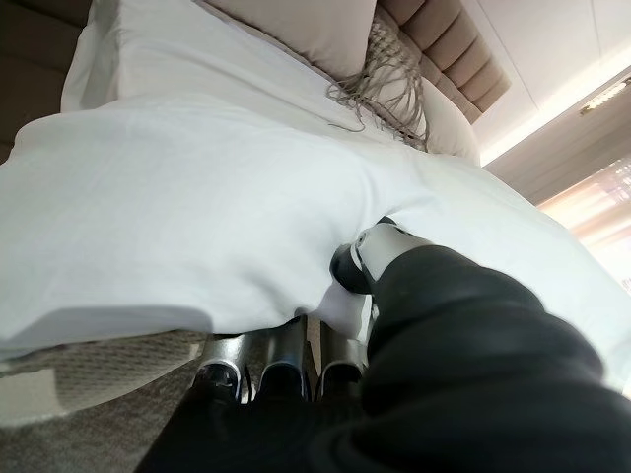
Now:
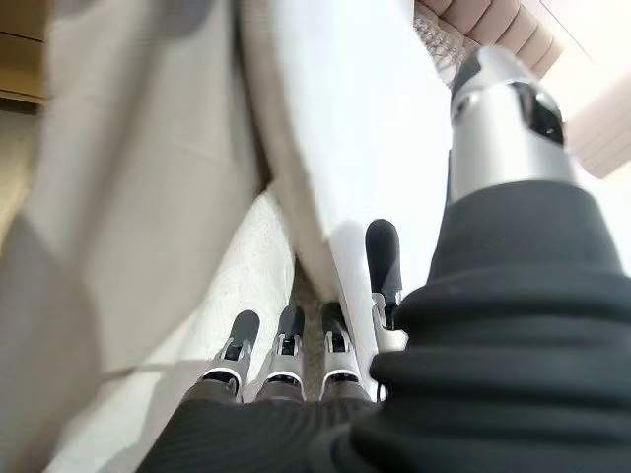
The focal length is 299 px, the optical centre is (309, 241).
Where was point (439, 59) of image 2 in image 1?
[391, 70]
